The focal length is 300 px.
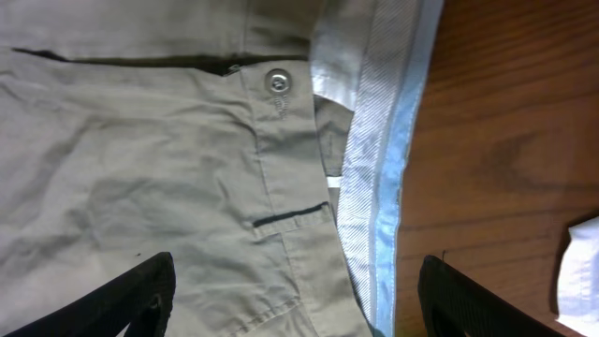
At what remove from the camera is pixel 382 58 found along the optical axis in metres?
0.17

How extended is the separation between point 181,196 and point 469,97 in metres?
0.19

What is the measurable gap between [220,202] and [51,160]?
111 mm

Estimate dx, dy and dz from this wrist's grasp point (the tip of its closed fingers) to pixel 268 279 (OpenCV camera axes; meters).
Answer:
(-0.020, 0.046, 0.124)

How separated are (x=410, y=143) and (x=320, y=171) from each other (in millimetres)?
58

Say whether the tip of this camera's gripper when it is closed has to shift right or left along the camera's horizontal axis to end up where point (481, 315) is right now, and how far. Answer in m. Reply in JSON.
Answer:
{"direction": "right", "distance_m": 0.040}

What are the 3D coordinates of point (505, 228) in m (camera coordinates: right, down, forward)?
(0.143, 0.042, 0.205)

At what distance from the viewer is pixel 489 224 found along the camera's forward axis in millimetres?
204

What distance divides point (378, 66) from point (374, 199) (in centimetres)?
8.3

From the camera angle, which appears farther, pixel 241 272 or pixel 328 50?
pixel 241 272

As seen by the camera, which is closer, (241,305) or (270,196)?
(270,196)

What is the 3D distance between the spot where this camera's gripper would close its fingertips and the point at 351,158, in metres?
0.11

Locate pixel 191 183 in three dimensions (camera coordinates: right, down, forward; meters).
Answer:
(-0.068, 0.011, 0.197)

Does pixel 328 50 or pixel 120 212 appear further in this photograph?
pixel 120 212

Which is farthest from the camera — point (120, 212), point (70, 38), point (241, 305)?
point (241, 305)

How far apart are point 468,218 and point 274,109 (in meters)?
0.15

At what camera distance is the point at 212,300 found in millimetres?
225

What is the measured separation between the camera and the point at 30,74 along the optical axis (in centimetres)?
17.7

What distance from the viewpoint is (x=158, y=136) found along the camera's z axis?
18.8 cm

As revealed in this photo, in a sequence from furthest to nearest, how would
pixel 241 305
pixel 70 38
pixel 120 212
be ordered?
pixel 241 305
pixel 120 212
pixel 70 38

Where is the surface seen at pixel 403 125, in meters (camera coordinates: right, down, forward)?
(0.065, -0.025, 0.183)

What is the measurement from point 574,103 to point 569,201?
0.07 m

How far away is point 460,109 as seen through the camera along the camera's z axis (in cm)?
18.1

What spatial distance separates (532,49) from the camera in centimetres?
17.0

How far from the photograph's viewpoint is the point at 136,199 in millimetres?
201

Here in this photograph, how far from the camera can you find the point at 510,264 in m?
0.21

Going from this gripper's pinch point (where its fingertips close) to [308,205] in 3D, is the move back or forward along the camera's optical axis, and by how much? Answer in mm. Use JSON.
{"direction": "forward", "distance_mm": 106}
